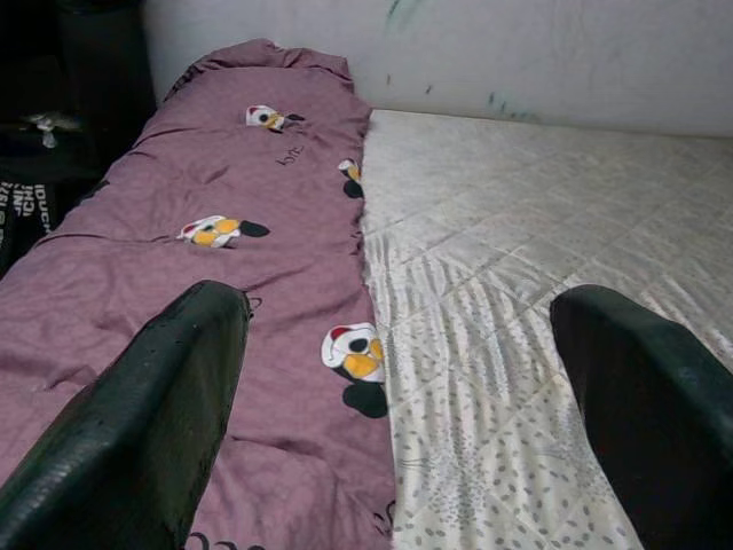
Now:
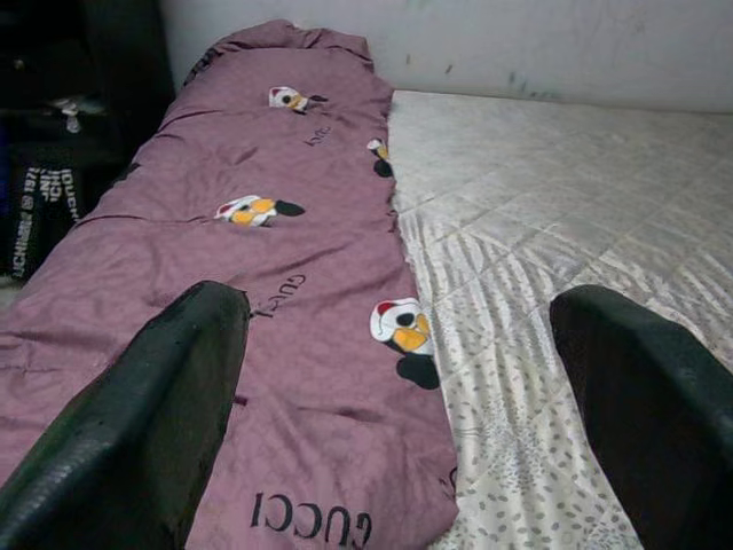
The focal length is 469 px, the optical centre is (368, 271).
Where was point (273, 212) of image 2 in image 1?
[236, 233]
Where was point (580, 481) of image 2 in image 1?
[521, 516]
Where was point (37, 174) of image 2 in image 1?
[10, 189]
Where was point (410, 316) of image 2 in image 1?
[364, 342]
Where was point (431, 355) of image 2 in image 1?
[381, 382]
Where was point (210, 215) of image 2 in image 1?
[173, 236]
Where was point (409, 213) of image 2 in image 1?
[376, 235]
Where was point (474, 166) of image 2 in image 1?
[446, 187]
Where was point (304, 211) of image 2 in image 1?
[268, 232]
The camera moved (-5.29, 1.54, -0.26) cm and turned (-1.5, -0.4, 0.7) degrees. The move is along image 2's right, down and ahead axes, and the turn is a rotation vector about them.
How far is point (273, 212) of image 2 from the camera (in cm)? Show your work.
In image 1: (236, 233)
Lens distortion: small
With the camera's turn undone = (236, 233) rotated by (1.5, 0.4, -0.7) degrees = (239, 222)
Parallax in x = 239 - 273 = -34 px
Pixels from centre = 239 - 368 = -129 px
Depth = (focal length * move right - pixels from centre * move ahead) / parallax = (469 * (-5.29) - (-129) * (-0.26)) / (-34) = (-2481.01 - 33.54) / (-34) = -2514.55 / (-34) = 74.0 cm
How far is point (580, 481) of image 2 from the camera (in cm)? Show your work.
In image 1: (521, 516)
Lens distortion: small
With the camera's turn undone = (521, 516) rotated by (1.5, 0.4, -0.7) degrees = (525, 499)
Parallax in x = 525 - 580 = -55 px
Pixels from centre = 525 - 368 = 157 px
Depth = (focal length * move right - pixels from centre * move ahead) / parallax = (469 * (-5.29) - 157 * (-0.26)) / (-55) = (-2481.01 - (-40.82)) / (-55) = -2440.19 / (-55) = 44.4 cm
